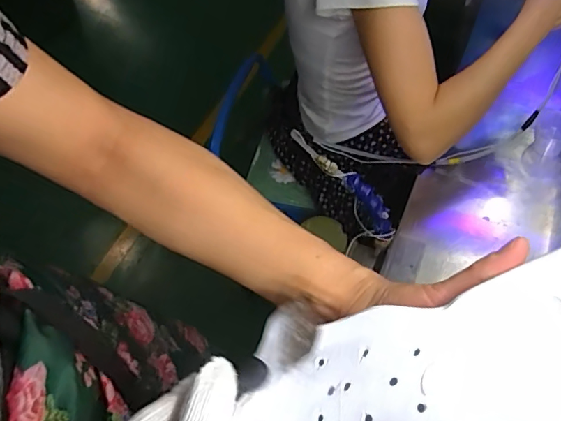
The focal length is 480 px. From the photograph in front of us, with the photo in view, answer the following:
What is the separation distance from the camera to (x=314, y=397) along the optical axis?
0.913ft

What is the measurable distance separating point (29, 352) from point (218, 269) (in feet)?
0.40

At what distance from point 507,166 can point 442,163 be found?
108 millimetres

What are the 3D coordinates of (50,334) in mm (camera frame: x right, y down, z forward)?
(-145, 80, 333)

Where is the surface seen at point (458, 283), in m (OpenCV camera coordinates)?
(0.101, 0.041, 0.264)

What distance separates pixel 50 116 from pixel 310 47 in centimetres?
51.0

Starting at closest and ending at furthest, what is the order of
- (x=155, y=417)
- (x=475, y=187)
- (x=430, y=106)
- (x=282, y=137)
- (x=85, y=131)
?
(x=155, y=417) < (x=85, y=131) < (x=430, y=106) < (x=475, y=187) < (x=282, y=137)

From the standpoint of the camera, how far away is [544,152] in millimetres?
717

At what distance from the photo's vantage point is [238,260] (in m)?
0.34

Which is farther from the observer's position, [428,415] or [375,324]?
[375,324]

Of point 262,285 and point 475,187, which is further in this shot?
point 475,187

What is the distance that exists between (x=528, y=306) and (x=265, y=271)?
166 mm

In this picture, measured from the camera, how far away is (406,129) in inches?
23.82

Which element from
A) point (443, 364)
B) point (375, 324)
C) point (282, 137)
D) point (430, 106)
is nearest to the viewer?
point (443, 364)

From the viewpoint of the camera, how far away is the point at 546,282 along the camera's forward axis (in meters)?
0.24

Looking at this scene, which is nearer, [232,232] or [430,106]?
[232,232]

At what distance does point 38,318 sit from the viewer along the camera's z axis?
0.33 metres

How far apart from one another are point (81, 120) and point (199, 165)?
0.08m

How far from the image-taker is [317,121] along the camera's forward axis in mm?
880

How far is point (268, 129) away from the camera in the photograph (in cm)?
105.1

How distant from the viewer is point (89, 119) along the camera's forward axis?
1.072 ft

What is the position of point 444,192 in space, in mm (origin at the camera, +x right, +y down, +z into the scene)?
(260, -29, 736)

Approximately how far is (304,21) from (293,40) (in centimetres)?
4.9
